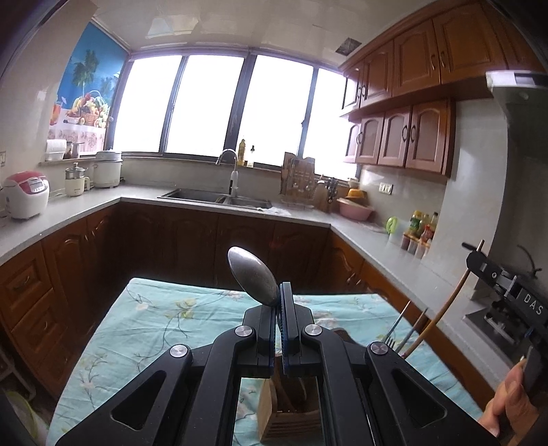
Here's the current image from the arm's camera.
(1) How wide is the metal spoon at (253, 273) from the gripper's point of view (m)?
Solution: ~0.017 m
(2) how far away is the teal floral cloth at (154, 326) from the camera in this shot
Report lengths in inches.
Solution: ~13.8 in
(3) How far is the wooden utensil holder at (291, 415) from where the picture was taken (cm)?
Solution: ~15.7 cm
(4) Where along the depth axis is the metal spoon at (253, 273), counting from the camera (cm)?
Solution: ~9.7 cm
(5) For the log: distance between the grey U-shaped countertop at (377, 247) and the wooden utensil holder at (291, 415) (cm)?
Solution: ~101.3 cm
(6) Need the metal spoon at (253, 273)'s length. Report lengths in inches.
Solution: ~1.4 in
